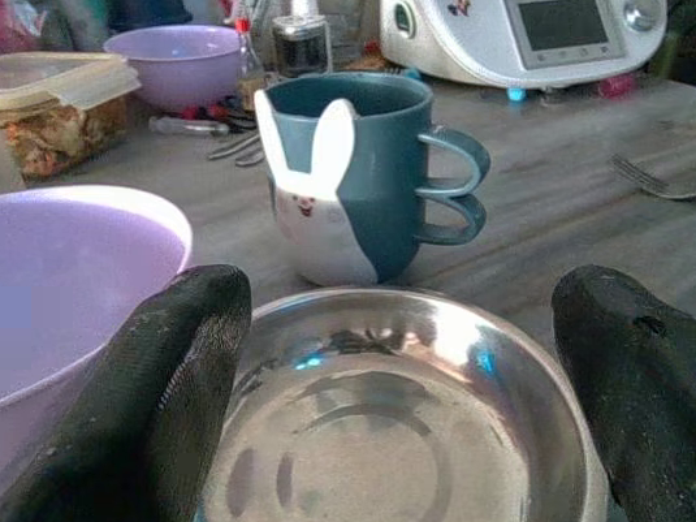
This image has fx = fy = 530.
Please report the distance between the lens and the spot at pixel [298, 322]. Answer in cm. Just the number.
21.1
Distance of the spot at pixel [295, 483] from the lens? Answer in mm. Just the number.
176
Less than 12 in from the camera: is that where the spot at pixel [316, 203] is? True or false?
true
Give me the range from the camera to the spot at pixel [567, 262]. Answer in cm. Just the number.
27.5
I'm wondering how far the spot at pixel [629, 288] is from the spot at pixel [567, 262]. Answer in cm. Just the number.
20.5
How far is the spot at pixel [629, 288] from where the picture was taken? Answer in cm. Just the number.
8.3
